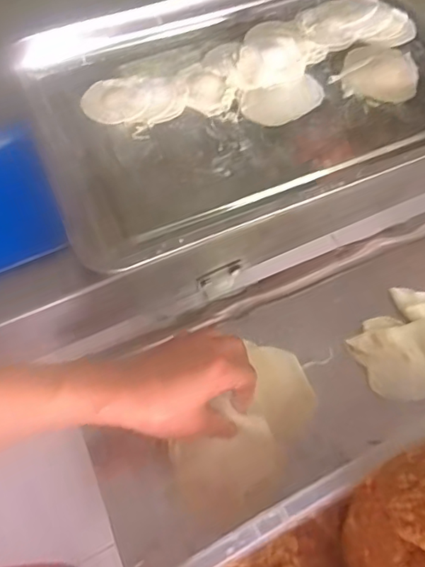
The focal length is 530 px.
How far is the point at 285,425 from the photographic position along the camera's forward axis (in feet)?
1.729

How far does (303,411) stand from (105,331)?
0.775 ft

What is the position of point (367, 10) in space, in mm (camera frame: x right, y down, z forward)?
(219, -386, 720)

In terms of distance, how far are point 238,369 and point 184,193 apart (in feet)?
0.686

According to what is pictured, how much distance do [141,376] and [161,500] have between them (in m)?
0.154

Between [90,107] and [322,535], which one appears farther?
[90,107]

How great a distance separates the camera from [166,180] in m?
0.577

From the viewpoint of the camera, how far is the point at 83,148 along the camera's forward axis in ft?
1.967

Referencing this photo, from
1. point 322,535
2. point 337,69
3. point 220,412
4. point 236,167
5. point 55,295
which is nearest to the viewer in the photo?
point 322,535

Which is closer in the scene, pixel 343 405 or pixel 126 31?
pixel 343 405

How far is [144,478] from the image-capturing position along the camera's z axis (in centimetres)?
52.4

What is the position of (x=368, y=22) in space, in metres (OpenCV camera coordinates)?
(0.216, -0.364, 0.711)

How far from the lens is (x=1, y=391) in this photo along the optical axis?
366mm

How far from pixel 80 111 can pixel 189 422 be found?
15.44 inches

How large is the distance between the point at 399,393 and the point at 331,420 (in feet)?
0.244

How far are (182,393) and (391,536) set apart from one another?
159 millimetres

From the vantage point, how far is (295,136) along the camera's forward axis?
24.29 inches

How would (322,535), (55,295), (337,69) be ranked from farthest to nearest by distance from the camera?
(337,69) > (55,295) > (322,535)

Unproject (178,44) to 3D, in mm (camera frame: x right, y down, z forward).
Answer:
(-46, -326, 689)

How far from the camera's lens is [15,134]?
0.606 m

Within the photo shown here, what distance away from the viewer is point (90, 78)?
0.660m

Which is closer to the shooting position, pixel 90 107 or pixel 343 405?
pixel 343 405

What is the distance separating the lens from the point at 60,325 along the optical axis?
22.29 inches
